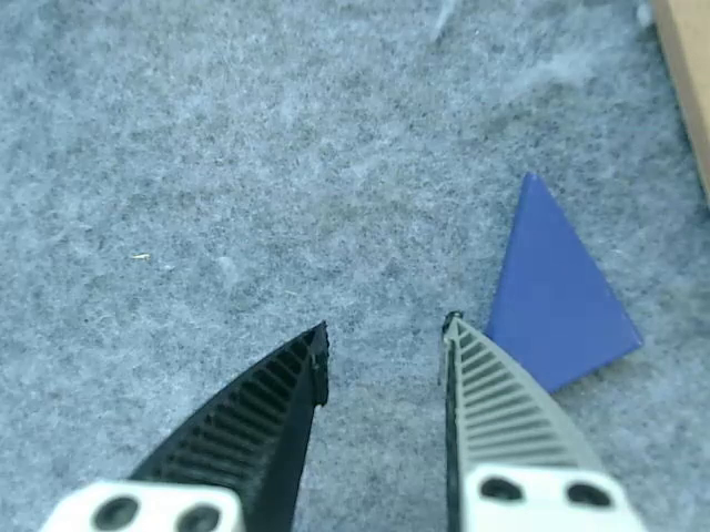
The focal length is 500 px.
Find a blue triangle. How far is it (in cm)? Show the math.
Pixel: (560, 321)
Edge pixels: (489, 319), (589, 256)
Span in pixels = √((589 − 489)² + (319 − 256)²) = 118 px
Real span ≈ 2.6 cm
Depth = focal length × real span / span in pixels = 500 × 2.6 / 118 = 11.0 cm
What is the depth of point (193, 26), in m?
0.125
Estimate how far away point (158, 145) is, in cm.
13.3
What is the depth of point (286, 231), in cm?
13.2
